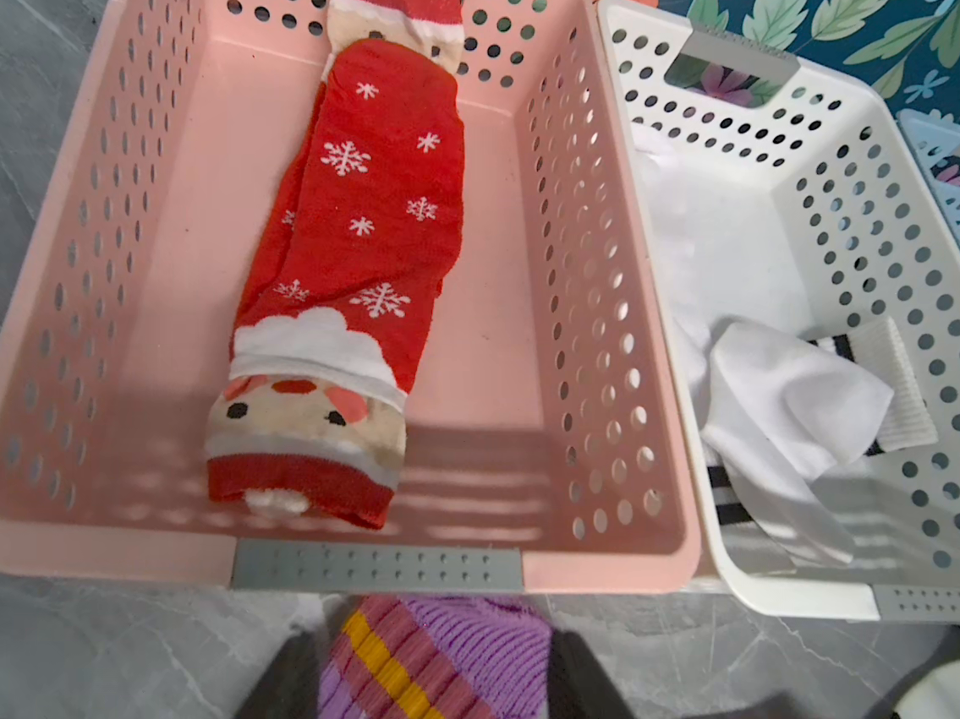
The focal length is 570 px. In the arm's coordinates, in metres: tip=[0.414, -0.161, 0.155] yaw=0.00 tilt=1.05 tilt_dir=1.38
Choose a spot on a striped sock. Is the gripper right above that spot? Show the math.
Striped sock: pixel (423, 716)
Spot straight below the gripper: (327, 690)
Error right in the image ≈ 0.035 m
Error up in the image ≈ -0.008 m
Image right, in the arm's axes = (cos(yaw), sin(yaw)) = (cos(0.00), sin(0.00)) = (1.000, 0.000)
Image up, in the arm's axes = (-sin(yaw), cos(yaw)) = (0.000, 1.000)
Move = error right × image right + error up × image up = 0.035 × (1.000, 0.000) + (-0.008) × (0.000, 1.000) = (0.035, -0.008) m
Target = tip + move = (0.414, -0.161) + (0.035, -0.008) = (0.449, -0.169) m
Distance to move = √(0.035² + (-0.008)²) = 0.036 m
Lined up (within 0.02 m)? 0.036 ≥ 0.02, so no
